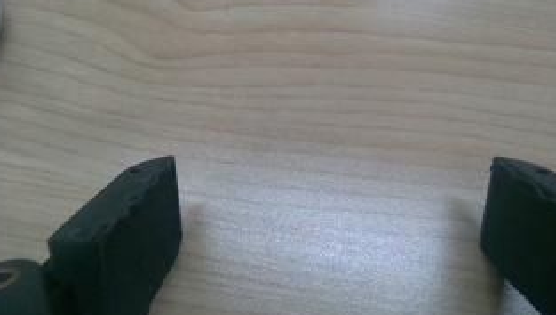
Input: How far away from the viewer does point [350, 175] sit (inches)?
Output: 4.4 inches
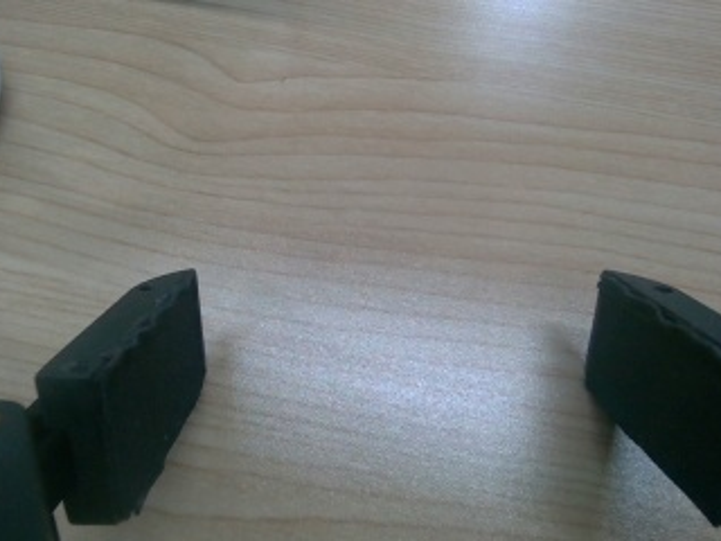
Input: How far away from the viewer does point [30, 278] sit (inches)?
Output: 4.5 inches
